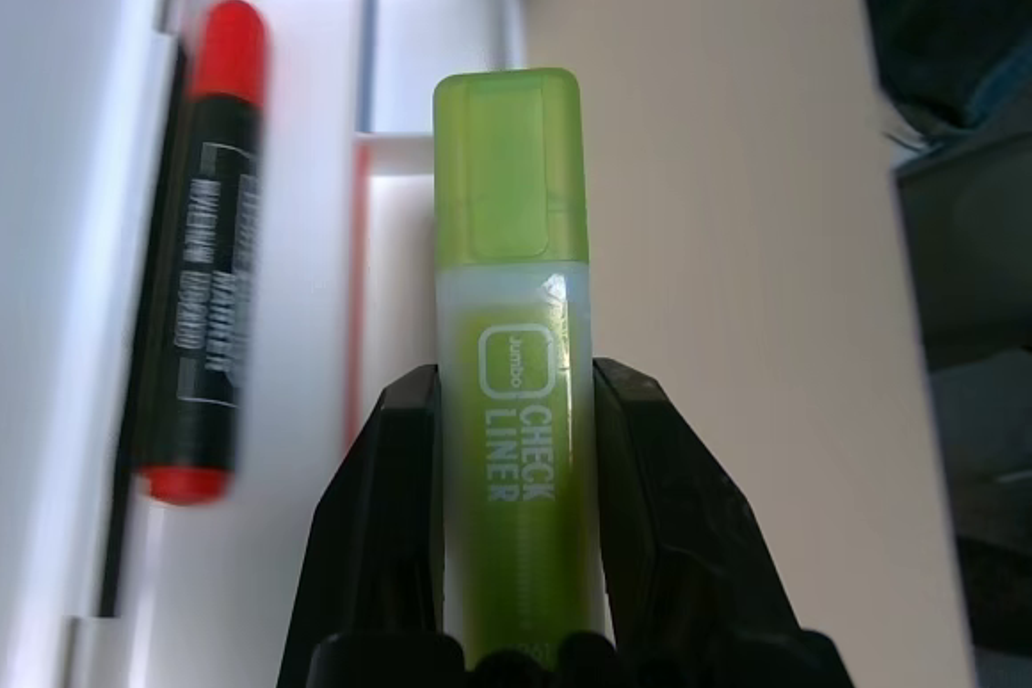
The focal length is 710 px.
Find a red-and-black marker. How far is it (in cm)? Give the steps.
Location: (196, 368)
Edges: (164, 247), (253, 256)
Size in pixels = √((253 - 164)² + (256 - 247)²) = 89 px
Real size ≈ 1.9 cm
Depth = focal length × real size / size in pixels = 710 × 1.9 / 89 = 15.2 cm
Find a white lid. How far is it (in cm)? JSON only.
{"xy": [29, 162], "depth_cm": 14.0}
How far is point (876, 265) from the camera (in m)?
0.159
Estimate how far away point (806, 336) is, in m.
0.155
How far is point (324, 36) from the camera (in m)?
0.182
